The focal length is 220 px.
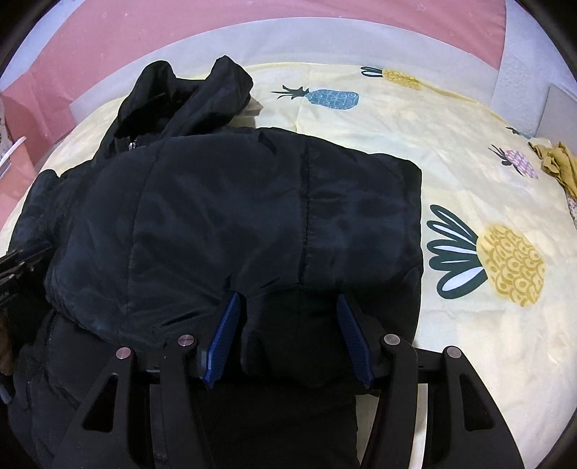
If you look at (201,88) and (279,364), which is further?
(201,88)

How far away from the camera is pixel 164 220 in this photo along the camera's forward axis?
0.378 feet

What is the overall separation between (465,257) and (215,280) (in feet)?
0.656

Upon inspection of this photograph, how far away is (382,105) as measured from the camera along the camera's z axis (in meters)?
0.342

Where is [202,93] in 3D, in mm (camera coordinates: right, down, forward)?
(-97, -170, 199)

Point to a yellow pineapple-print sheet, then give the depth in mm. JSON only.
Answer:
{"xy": [468, 173], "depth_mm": 228}

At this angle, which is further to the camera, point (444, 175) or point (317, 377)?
point (444, 175)

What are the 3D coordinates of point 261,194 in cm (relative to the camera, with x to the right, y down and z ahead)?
(-1.4, -2.5, 11.6)

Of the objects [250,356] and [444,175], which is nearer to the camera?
[250,356]

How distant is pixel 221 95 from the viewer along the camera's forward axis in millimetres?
203

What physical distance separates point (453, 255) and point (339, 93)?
1.245 feet

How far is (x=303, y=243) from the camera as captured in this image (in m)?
0.108

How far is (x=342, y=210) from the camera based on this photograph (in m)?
0.115

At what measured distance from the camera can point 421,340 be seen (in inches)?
4.56

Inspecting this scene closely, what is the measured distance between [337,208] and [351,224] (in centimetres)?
1.1

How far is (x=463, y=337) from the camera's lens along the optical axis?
0.360 feet

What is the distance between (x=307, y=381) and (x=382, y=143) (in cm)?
28.5

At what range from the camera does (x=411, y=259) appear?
0.110 m
